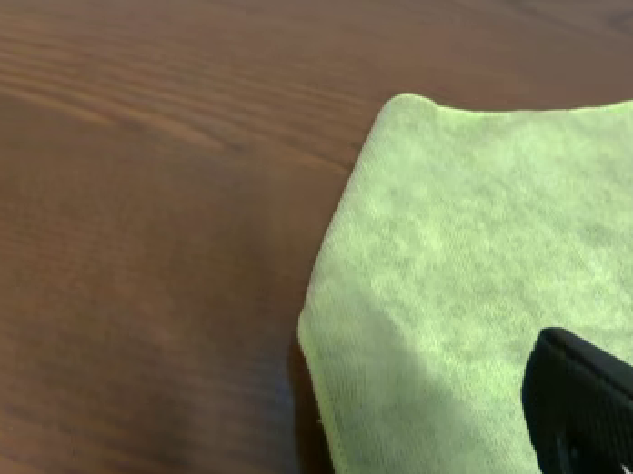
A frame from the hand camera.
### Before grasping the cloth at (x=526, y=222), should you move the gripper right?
Yes

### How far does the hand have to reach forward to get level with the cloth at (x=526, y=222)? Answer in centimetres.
Roughly 19.5 centimetres

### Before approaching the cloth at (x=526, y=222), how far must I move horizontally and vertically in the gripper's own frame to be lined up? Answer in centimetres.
14.8 centimetres right, 10.1 centimetres down

